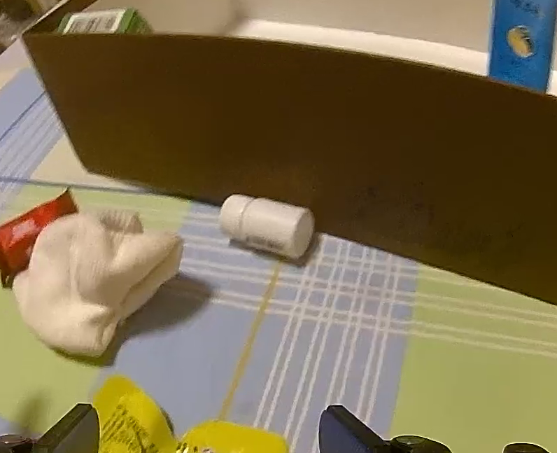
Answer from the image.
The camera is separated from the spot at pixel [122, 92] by 0.282 metres.
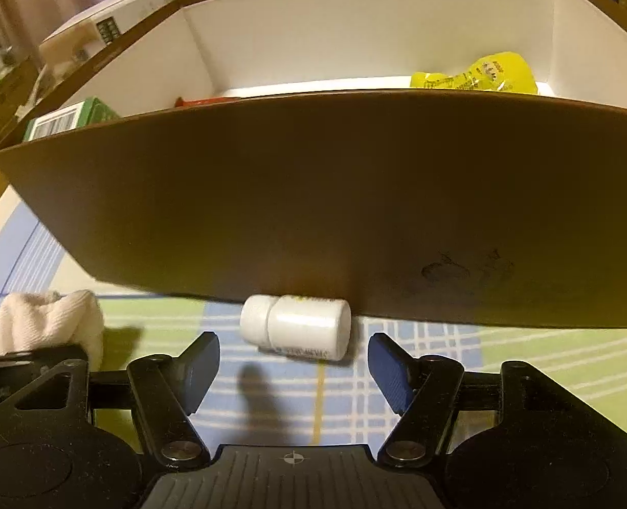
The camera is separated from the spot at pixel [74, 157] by 0.133 metres.
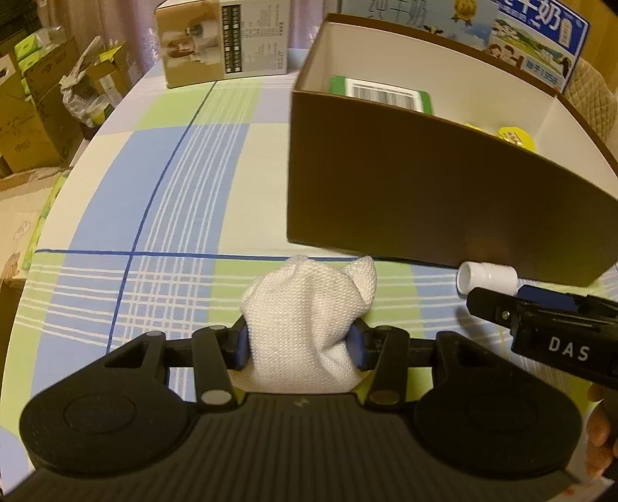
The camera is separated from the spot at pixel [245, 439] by 0.047 metres.
